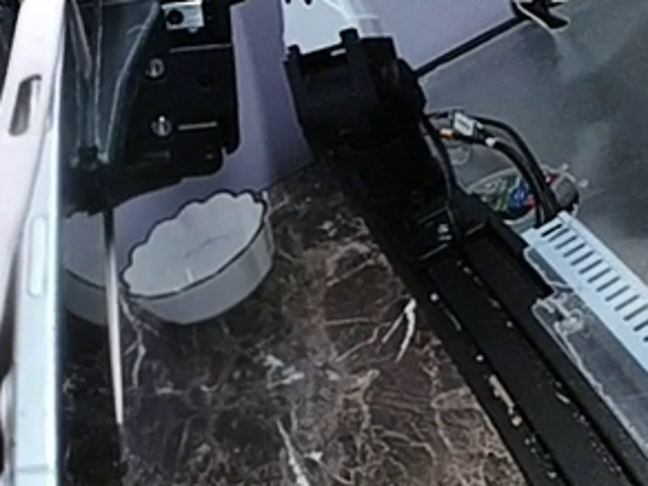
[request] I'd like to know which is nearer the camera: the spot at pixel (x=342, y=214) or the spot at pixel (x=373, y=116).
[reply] spot at pixel (x=373, y=116)
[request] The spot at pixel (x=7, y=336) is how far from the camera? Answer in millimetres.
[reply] 112
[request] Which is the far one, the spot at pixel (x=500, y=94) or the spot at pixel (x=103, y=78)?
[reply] spot at pixel (x=500, y=94)
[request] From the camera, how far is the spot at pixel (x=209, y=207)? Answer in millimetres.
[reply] 681
